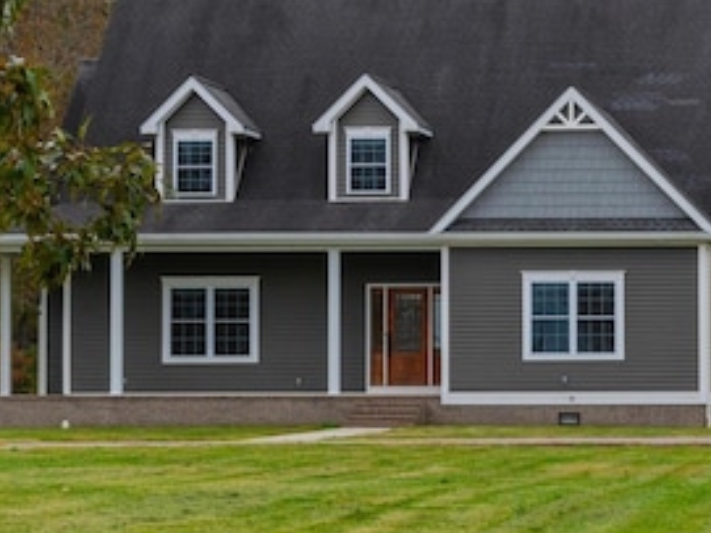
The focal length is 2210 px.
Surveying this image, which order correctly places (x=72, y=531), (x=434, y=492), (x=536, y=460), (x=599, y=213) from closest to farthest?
(x=72, y=531)
(x=434, y=492)
(x=536, y=460)
(x=599, y=213)

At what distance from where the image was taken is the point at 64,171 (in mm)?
8088

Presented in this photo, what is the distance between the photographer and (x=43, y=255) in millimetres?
8528

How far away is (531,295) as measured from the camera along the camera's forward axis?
116 feet

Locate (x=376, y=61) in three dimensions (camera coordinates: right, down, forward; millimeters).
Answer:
(365, -3558, 38464)

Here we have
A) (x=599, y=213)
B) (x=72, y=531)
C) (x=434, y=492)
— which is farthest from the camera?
(x=599, y=213)

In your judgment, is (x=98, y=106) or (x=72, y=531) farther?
(x=98, y=106)

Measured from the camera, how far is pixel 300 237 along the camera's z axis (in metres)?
35.8

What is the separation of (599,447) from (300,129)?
487 inches

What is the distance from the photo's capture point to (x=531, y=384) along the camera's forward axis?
3511cm

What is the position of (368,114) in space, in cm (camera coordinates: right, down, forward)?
(22, -250, 3629)

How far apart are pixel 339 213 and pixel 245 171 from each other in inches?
78.3

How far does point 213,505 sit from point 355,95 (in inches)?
724

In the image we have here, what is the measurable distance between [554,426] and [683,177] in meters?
4.92

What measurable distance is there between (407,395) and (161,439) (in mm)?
6827

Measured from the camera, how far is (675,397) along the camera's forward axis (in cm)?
3473

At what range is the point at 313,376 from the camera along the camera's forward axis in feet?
122

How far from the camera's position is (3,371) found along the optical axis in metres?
37.9

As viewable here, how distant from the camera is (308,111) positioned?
124 feet

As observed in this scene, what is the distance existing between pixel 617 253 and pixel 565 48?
4584 millimetres

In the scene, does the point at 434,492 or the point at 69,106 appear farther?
the point at 69,106

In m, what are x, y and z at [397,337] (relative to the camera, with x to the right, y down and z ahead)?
(0.71, 1.19, 37.33)
